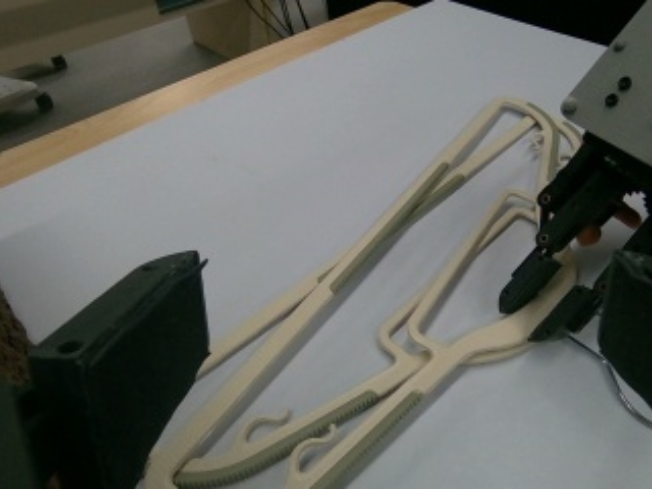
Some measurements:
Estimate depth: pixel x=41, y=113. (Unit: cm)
Approximately 168.9cm

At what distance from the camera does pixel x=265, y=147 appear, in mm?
Approximately 390mm

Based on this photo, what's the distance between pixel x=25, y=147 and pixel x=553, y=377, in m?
Approximately 0.497m

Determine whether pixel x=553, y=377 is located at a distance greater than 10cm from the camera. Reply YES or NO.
YES

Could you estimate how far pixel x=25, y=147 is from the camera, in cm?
Approximately 44.8cm

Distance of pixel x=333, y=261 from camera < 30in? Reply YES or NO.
YES

